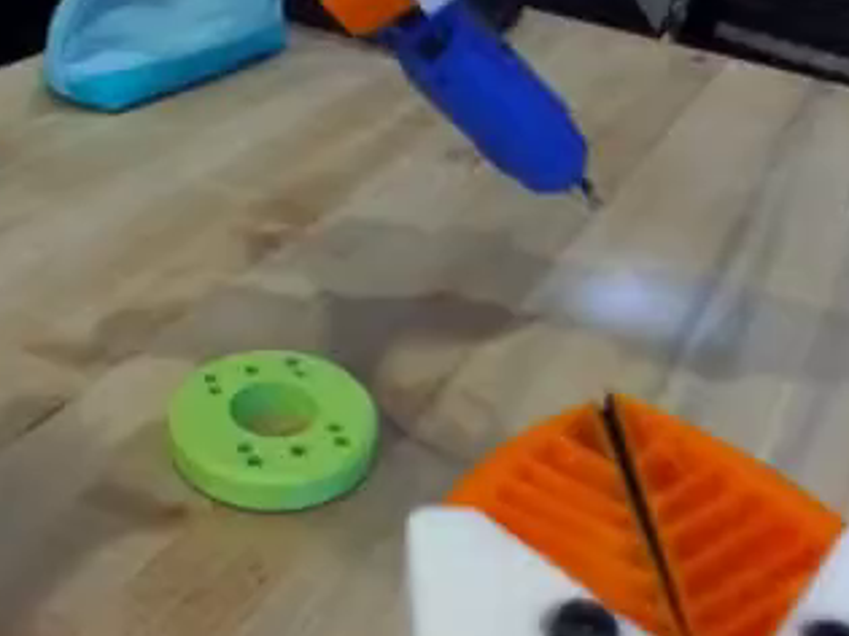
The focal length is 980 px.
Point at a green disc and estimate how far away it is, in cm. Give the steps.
Location: (273, 413)
Edges: (171, 431), (375, 431)
Size in the image = 375 − 171 = 204 px
Physical size ≈ 8.4 cm
Depth = focal length × physical size ÷ size in the image = 980 × 8.4 ÷ 204 = 40.4 cm
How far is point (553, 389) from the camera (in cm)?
47.7
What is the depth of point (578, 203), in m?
0.637
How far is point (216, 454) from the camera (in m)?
0.393
